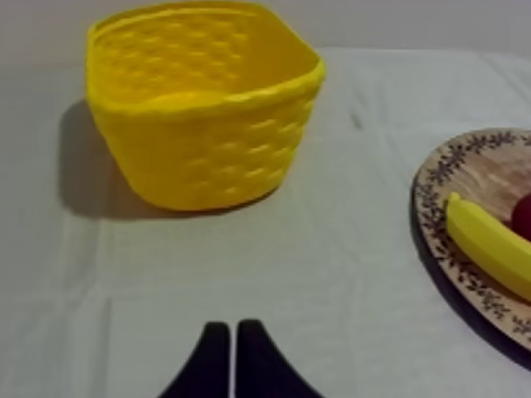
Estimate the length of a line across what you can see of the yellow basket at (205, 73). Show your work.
Physical size: about 16.9 cm
Opposite edges: (90, 105), (312, 105)
Size in pixels = 312 - 90 = 222 px
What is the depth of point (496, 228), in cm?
33.6
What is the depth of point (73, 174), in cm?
47.1
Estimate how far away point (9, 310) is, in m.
0.355
